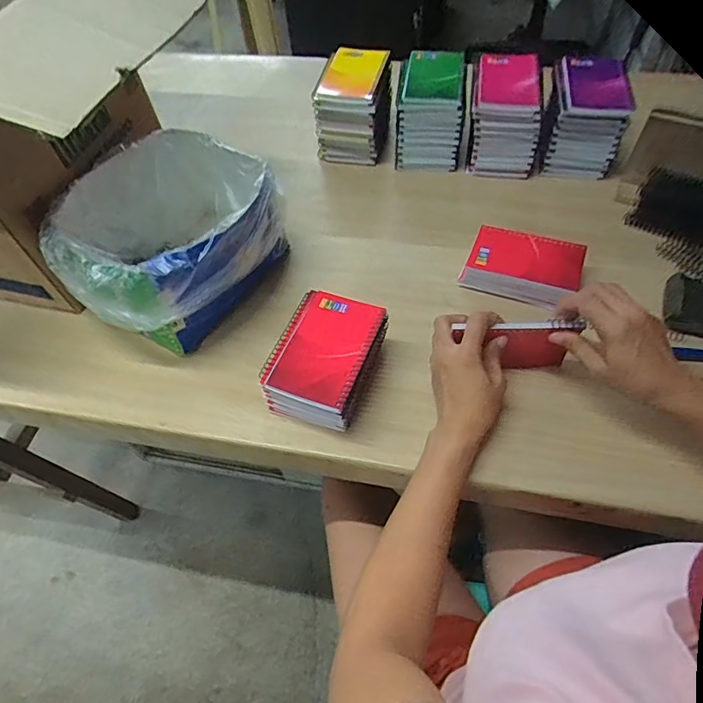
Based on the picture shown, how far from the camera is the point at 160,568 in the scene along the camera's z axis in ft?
4.641

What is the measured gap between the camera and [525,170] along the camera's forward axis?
812 mm

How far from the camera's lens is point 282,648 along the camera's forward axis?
1278 mm

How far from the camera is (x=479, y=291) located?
66.4cm

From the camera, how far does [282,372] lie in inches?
19.93

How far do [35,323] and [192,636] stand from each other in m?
1.030

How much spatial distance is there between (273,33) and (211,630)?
2454 millimetres

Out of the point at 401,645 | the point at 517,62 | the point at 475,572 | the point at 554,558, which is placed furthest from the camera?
the point at 475,572

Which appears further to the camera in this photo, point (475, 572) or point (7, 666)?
point (7, 666)

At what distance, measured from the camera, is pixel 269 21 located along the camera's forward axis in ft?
7.462

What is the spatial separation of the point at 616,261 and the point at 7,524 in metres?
1.814

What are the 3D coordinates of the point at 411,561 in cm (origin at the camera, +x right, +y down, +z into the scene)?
(5.1, 18.1, 42.3)

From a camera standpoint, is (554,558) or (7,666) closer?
(554,558)

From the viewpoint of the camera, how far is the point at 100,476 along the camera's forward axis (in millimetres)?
1454

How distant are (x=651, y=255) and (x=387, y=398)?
461 mm

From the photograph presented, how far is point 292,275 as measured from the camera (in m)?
0.698

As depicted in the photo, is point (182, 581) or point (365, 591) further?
point (182, 581)

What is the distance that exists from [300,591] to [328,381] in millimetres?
1060

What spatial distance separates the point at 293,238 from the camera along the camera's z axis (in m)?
0.725

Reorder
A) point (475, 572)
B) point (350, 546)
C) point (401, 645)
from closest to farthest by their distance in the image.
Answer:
1. point (401, 645)
2. point (350, 546)
3. point (475, 572)

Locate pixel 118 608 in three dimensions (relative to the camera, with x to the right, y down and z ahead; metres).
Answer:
(-0.650, 0.717, 1.369)

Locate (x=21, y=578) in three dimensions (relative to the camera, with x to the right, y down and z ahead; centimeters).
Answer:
(-95.5, 65.7, 142.0)

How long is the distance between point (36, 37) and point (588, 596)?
2.248 ft
